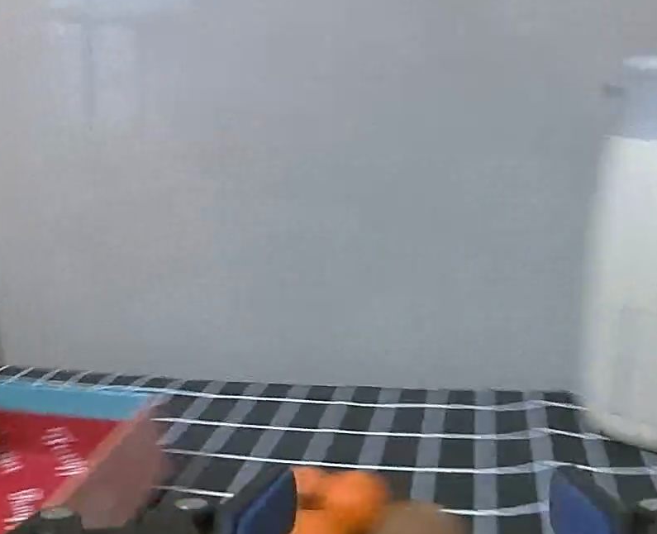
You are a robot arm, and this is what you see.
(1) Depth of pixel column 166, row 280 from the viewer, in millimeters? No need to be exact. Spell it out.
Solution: Five hundred ninety-eight millimetres
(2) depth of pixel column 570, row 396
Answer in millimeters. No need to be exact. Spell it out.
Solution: Four hundred seventy millimetres
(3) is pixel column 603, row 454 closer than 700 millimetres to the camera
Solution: Yes
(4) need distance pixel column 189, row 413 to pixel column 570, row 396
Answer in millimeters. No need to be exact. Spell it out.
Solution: Three hundred nineteen millimetres
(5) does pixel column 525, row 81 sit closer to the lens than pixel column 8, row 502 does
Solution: No
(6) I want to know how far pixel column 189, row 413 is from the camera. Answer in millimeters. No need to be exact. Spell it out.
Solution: Five hundred millimetres
